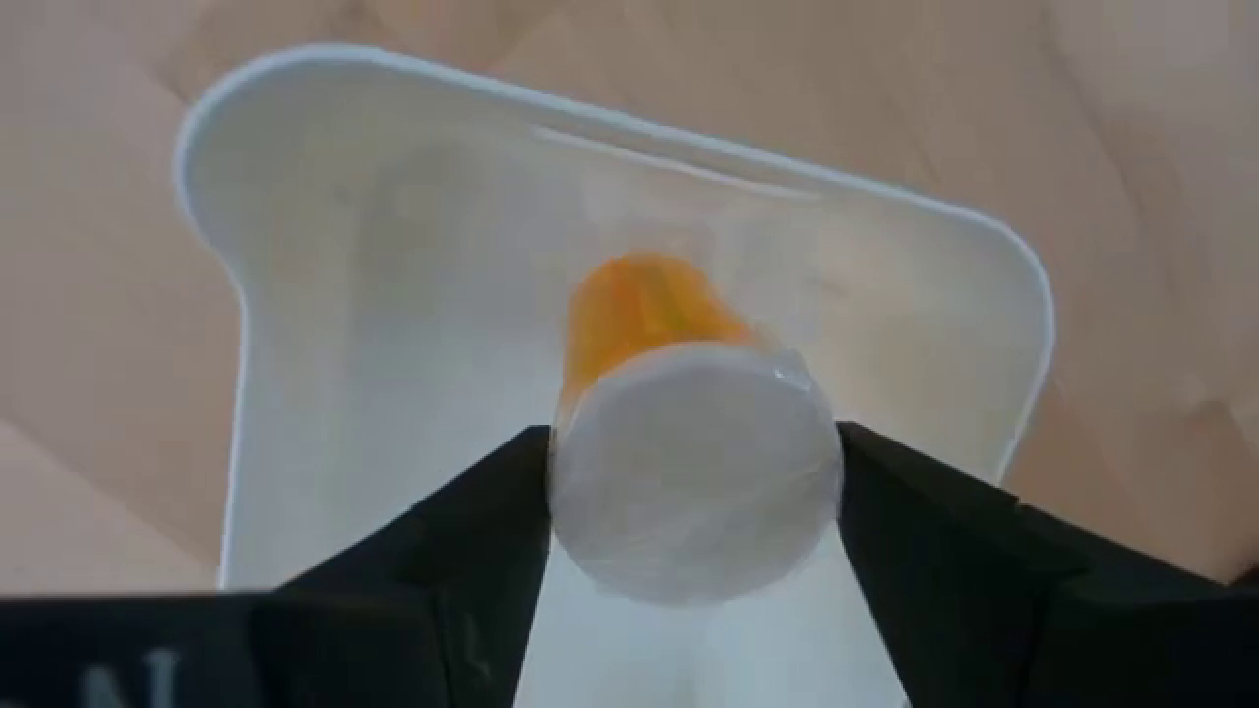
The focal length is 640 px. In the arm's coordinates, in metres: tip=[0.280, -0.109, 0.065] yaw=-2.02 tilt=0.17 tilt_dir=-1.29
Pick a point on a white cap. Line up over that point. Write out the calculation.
White cap: pixel (697, 463)
Where the gripper would land: (691, 464)
Gap right in the image ≈ -0.002 m
Gap up in the image ≈ 0.007 m
Image right, in the arm's axes = (cos(yaw), sin(yaw)) = (cos(-2.02), sin(-2.02)) = (-0.434, -0.901)
Image up, in the arm's axes = (-sin(yaw), cos(yaw)) = (0.901, -0.434)
Move = gap right · image right + gap up · image up = -0.002 · (-0.434, -0.901) + 0.007 · (0.901, -0.434) = (0.007, -0.001) m
Goal = tip + move = (0.280, -0.109) + (0.007, -0.001) = (0.287, -0.110) m
Length of the move = √(0.007² + (-0.001)²) = 0.007 m
Lined up before the move (within 0.02 m)? 0.007 < 0.02, so yes
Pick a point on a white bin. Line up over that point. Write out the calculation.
White bin: pixel (400, 183)
Where the gripper would land: (691, 464)
Gap right in the image ≈ -0.059 m
Gap up in the image ≈ 0.047 m
Image right, in the arm's axes = (cos(yaw), sin(yaw)) = (cos(-2.02), sin(-2.02)) = (-0.434, -0.901)
Image up, in the arm's axes = (-sin(yaw), cos(yaw)) = (0.901, -0.434)
Move = gap right · image right + gap up · image up = -0.059 · (-0.434, -0.901) + 0.047 · (0.901, -0.434) = (0.068, 0.033) m
Goal = tip + move = (0.280, -0.109) + (0.068, 0.033) = (0.348, -0.076) m
Length of the move = √(0.068² + 0.033²) = 0.076 m
Lined up before the move (within 0.02 m)? 0.076 ≥ 0.02, so no
